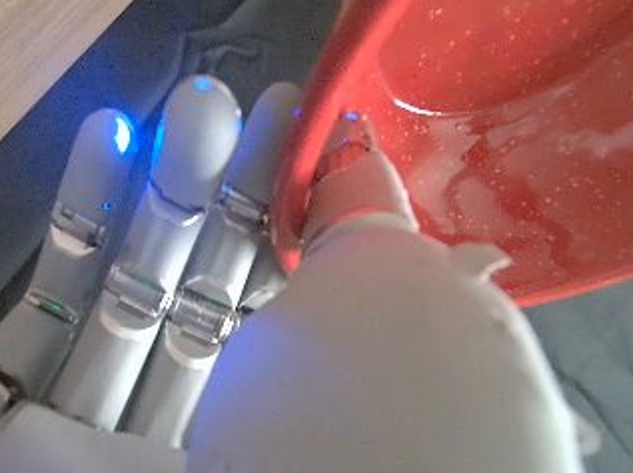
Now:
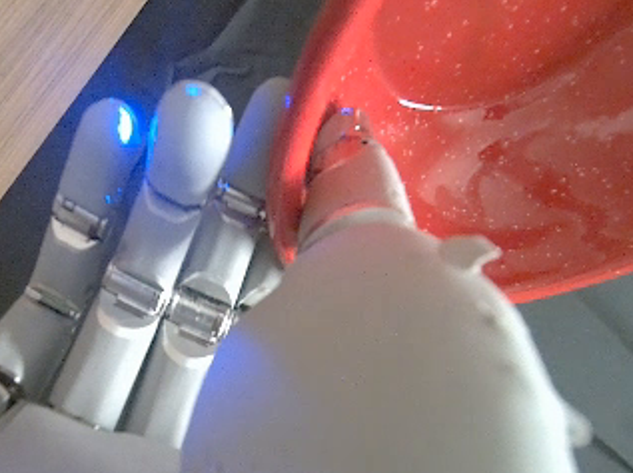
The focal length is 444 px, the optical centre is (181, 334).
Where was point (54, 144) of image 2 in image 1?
[61, 93]
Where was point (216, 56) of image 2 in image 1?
[228, 35]
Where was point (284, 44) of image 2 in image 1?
[291, 35]
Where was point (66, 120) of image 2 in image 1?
[75, 71]
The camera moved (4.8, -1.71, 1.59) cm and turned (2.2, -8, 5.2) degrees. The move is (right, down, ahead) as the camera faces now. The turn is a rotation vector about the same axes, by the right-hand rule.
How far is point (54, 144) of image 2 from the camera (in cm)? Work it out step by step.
Same point in image 1: (61, 93)
Lens distortion: small, but non-square pixels can throw off triangulation
Estimated depth ≈ 41.3 cm
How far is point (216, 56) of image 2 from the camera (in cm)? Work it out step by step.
Same point in image 1: (228, 35)
Lens distortion: small, but non-square pixels can throw off triangulation
Estimated depth ≈ 41.5 cm
